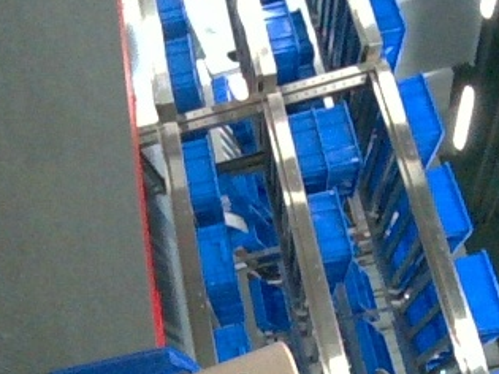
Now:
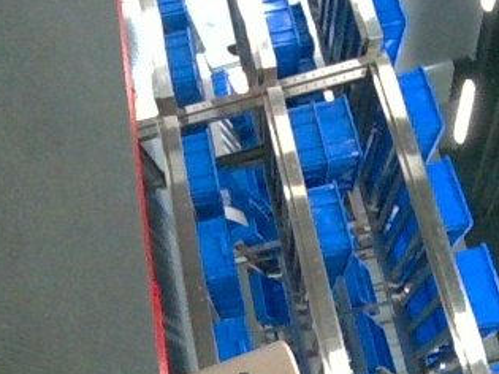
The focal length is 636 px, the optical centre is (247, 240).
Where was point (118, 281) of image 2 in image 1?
[119, 288]
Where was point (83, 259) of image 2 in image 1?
[84, 266]
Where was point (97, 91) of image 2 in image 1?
[98, 98]
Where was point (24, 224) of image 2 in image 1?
[26, 232]
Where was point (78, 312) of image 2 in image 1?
[79, 320]
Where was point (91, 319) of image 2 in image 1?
[92, 327]
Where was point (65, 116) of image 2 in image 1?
[67, 124]
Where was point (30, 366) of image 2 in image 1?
out of view
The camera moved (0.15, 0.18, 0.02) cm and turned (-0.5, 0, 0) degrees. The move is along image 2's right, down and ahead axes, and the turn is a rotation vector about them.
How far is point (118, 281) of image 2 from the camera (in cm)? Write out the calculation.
In image 1: (119, 288)
Lens distortion: small
With the camera's turn undone = (119, 288) rotated by (0.5, 0, 0) degrees = (119, 282)
Disparity in x = 119 - 118 = 1 px, too small to triangulate
Estimated depth ~ 61.7 cm
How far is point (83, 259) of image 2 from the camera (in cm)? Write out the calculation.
In image 1: (84, 266)
Lens distortion: small
With the camera's turn undone = (84, 266) rotated by (0.5, 0, 0) degrees = (84, 260)
Disparity in x = 84 - 83 = 1 px, too small to triangulate
Estimated depth ~ 53.5 cm
